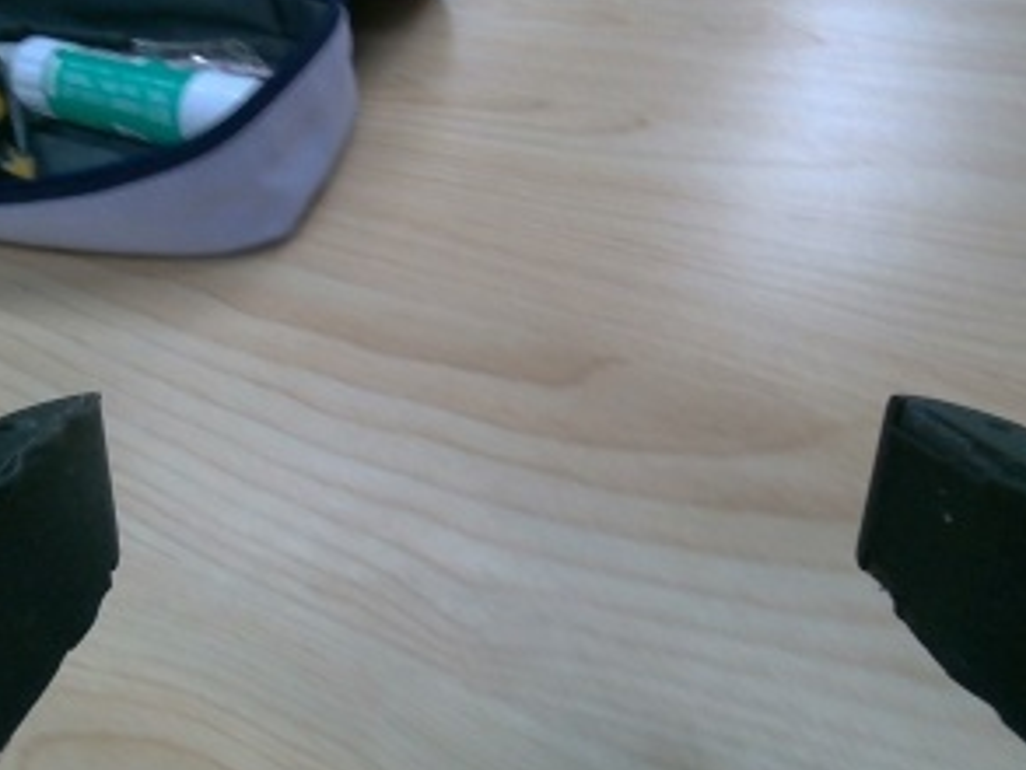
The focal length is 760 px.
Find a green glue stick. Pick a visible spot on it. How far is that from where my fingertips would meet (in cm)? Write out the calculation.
Where the fingertips would meet: pixel (482, 415), depth ~ 11.2 cm
Green glue stick: pixel (152, 99), depth ~ 22.7 cm
Forward = object depth - fingertip depth = 22.7 - 11.2 = 11.5 cm
Right of the fingertips ~ -9.0 cm
Down from the fingertips ~ -8.8 cm
Distance = sqrt(forward**2 + right**2 + down**2) = sqrt(11.5**2 + (-9.0)**2 + (-8.8)**2) = 17.0 cm
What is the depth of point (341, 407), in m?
0.185
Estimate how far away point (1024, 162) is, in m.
0.214
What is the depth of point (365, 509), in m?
0.168
